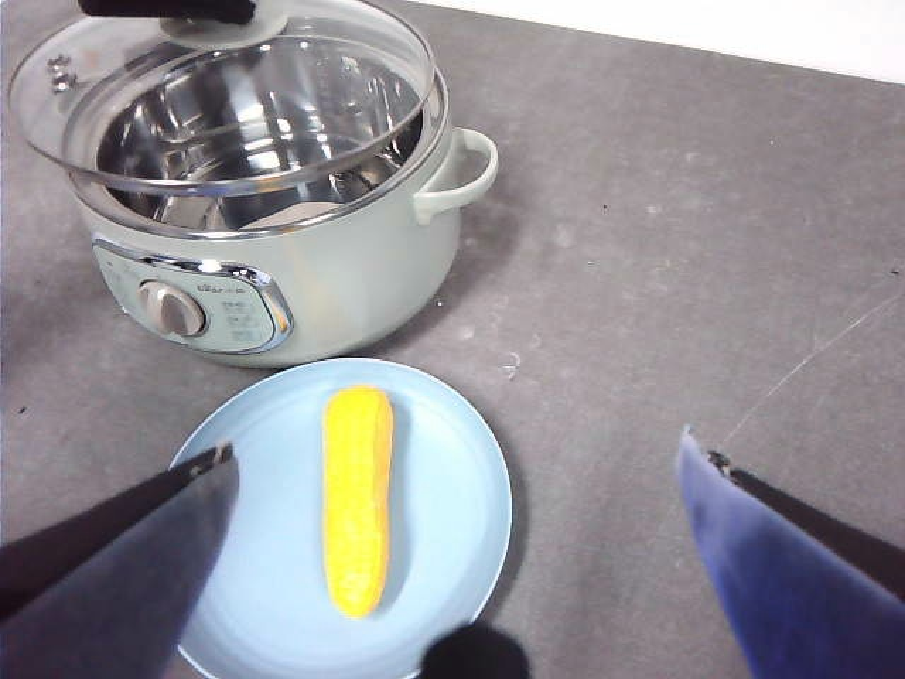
<question>Compared with the smooth yellow-orange oblong corn at pixel x=359, y=413, which side edge of the frame is the knob at pixel x=171, y=310 closer to, left or right?</question>
<answer>left</answer>
<question>Between the smooth yellow-orange oblong corn at pixel x=359, y=413 and the knob at pixel x=171, y=310, which would min() with key set to pixel x return, the knob at pixel x=171, y=310 or the smooth yellow-orange oblong corn at pixel x=359, y=413?</question>
<answer>the knob</answer>
<question>If a loop walks image rows from top to bottom, which of the knob at pixel x=171, y=310 or the smooth yellow-orange oblong corn at pixel x=359, y=413 does it hit last?</question>
<answer>the smooth yellow-orange oblong corn</answer>
